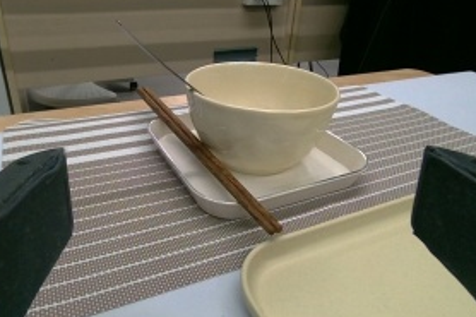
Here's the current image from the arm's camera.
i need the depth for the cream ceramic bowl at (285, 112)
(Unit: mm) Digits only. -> 242
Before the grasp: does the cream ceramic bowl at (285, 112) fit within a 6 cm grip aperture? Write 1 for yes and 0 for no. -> 0
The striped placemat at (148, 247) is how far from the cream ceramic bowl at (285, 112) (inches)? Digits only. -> 4.8
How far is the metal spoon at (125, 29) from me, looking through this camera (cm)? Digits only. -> 135.6
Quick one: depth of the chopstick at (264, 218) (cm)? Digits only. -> 21.7
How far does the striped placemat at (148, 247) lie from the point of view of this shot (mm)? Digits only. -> 223
